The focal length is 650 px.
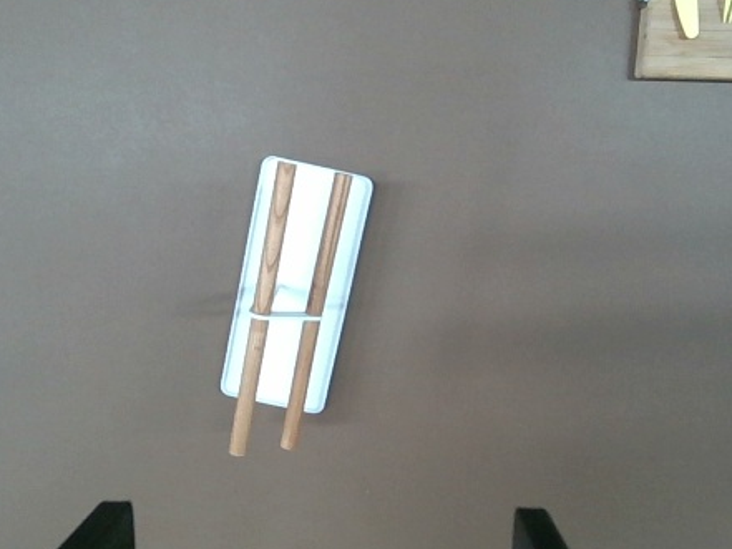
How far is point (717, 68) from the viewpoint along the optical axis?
0.586 m

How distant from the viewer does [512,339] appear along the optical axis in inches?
25.10

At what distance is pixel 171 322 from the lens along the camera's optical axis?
0.630 m

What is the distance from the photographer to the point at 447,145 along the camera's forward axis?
1.987 feet

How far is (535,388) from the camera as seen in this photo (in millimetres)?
647

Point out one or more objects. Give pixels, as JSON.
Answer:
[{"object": "tray", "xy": [344, 234]}]

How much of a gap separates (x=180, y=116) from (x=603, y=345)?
1.524 feet

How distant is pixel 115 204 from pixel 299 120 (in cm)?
19.2

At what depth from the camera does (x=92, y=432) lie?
2.125 feet

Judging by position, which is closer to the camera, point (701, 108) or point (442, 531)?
point (701, 108)

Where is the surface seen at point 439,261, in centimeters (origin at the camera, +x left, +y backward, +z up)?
(-7.0, -62.4, 1.2)

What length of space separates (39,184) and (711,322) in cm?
66.7

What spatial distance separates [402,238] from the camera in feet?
2.032

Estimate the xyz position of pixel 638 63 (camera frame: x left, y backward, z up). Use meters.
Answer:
(-0.246, -0.588, 0.191)

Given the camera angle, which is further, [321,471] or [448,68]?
[321,471]

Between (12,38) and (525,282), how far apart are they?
525 mm

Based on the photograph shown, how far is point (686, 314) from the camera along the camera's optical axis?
2.086 feet

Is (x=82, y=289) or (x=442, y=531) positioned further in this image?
(x=442, y=531)
